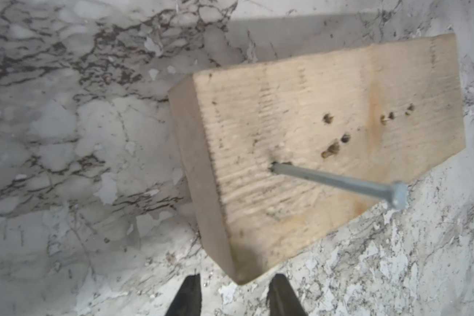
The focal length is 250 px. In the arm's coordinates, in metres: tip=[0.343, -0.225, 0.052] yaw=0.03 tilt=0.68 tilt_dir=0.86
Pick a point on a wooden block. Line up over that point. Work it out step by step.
Wooden block: pixel (378, 97)
Spot straight below the gripper: (226, 280)
Error right in the picture ~ 0.085 m
Error up in the picture ~ 0.074 m
Picture right, in the arm's axes = (cos(yaw), sin(yaw)) = (cos(0.03), sin(0.03)) = (1.000, 0.030)
Picture up, in the arm's axes = (-sin(yaw), cos(yaw)) = (-0.030, 1.000)
Move = error right * picture right + error up * picture up = 0.085 * (1.000, 0.030) + 0.074 * (-0.030, 1.000) = (0.083, 0.077) m
Target = tip + move = (0.343, -0.225) + (0.083, 0.077) = (0.426, -0.148) m
Length of the move = sqrt(0.083**2 + 0.077**2) = 0.113 m
Lined up before the move (within 0.02 m)? 0.113 >= 0.02, so no
